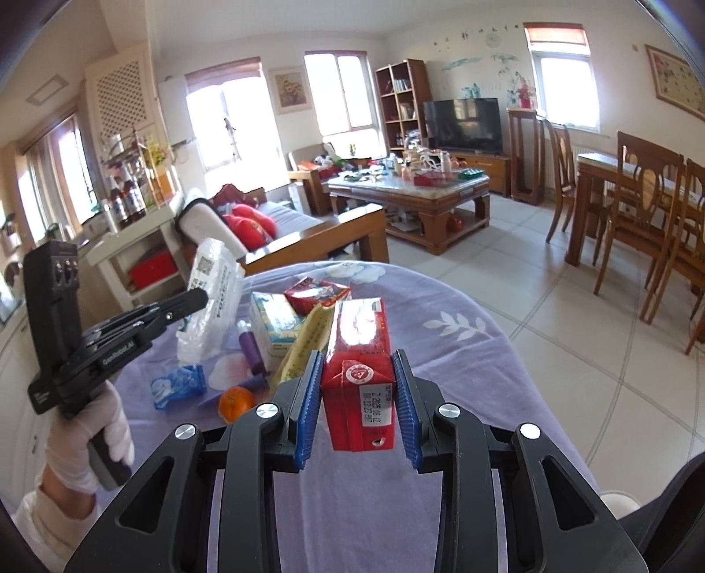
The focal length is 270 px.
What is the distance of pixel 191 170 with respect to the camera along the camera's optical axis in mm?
2633

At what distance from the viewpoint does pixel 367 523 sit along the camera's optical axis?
5.80 inches

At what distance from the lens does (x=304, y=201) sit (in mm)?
3033

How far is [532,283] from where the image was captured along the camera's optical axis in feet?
4.67

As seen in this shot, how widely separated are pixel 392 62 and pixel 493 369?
495.5cm

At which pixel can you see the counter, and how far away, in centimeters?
(463,309), 31.4 centimeters

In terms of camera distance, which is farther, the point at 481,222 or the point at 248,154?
the point at 248,154

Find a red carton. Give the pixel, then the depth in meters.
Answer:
[359,353], 0.121 meters

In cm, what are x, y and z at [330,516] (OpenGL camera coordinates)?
(-1.8, -16.5, -15.6)

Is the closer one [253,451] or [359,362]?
[253,451]

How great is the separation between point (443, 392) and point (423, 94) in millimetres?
4315

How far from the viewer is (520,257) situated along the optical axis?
5.466 feet

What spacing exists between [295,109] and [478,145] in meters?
2.47

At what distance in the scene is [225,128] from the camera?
267.4cm

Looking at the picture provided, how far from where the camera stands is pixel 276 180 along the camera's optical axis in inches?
132.35

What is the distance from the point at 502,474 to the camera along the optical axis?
0.204ft

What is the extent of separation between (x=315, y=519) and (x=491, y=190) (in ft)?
11.45

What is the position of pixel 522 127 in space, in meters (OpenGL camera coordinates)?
(1.954, 1.961, -2.274)

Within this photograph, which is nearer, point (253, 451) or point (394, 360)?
point (253, 451)
